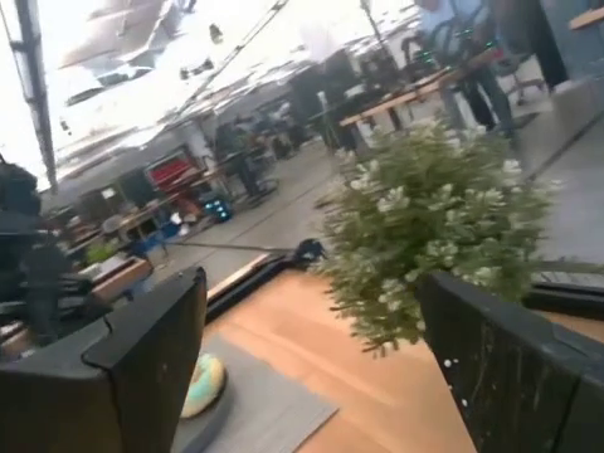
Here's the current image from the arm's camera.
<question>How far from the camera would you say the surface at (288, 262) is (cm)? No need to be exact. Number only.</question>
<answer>82</answer>
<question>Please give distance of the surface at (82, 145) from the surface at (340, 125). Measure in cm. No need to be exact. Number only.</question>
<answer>248</answer>
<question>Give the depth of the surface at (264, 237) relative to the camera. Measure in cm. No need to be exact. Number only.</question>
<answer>336</answer>
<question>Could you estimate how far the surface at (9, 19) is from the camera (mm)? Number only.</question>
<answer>2879</answer>
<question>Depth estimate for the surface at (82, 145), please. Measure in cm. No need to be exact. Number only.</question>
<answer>382</answer>
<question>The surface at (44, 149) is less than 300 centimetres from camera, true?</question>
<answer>No.</answer>
